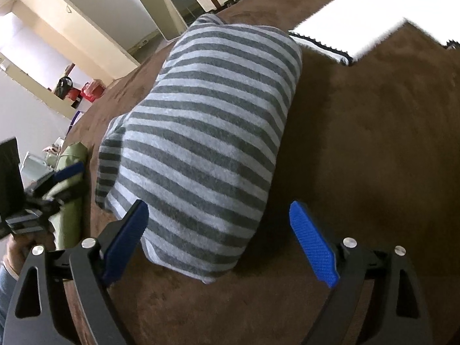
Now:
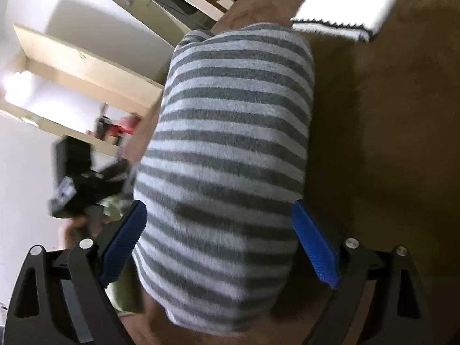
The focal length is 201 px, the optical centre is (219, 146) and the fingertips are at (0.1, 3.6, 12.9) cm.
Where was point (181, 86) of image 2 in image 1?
[197, 53]
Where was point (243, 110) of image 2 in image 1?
[247, 83]
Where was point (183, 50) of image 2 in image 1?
[202, 26]
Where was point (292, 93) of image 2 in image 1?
[284, 82]
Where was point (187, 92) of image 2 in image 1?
[203, 59]
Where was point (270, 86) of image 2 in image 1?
[270, 73]
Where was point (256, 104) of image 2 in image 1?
[258, 82]
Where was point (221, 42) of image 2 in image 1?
[238, 30]
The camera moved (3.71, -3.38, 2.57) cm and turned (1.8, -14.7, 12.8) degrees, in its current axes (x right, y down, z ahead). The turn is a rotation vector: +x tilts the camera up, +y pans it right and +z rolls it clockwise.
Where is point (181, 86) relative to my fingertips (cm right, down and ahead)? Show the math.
In image 1: (197, 53)
Lens distortion: small
Corrected for the turn = (197, 53) rotated by (-1.8, 14.7, -12.8) degrees = (229, 63)
Parallax in x = 229 − 181 = 48 px
Pixels from centre = 229 − 219 = 10 px
Depth = (focal length × move right − pixels from centre × move ahead) ÷ parallax = (201 × 3.71 − 10 × 2.57) ÷ 48 = (745.71 − 25.7) ÷ 48 = 720.01 ÷ 48 = 15.0 cm
Right of the camera ≈ -3.0 cm
Down from the camera ≈ -4.7 cm
From the fingertips = (right, down, depth) − fingertips = (-3.0, -4.7, 15.0) − (0.1, 3.6, 12.9) = (-3.1, -8.3, 2.1) cm
Between the fingers? no
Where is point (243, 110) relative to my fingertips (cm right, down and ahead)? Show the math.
In image 1: (247, 83)
Lens distortion: small
Corrected for the turn = (247, 83) rotated by (-1.8, 14.7, -12.8) degrees = (286, 75)
Parallax in x = 286 − 243 = 43 px
Pixels from centre = 286 − 219 = 67 px
Depth = (focal length × move right − pixels from centre × move ahead) ÷ parallax = (201 × 3.71 − 67 × 2.57) ÷ 43 = (745.71 − 172.19) ÷ 43 = 573.52 ÷ 43 = 13.3 cm
Right of the camera = (x − centre x) × depth ÷ focal length = (243 − 219) × 13.3 ÷ 201 = 1.6 cm
Down from the camera = (y − centre y) × depth ÷ focal length = (110 − 146) × 13.3 ÷ 201 = -2.4 cm
From the fingertips = (right, down, depth) − fingertips = (1.6, -2.4, 13.3) − (0.1, 3.6, 12.9) = (1.5, -6.0, 0.4) cm
Between the fingers? no
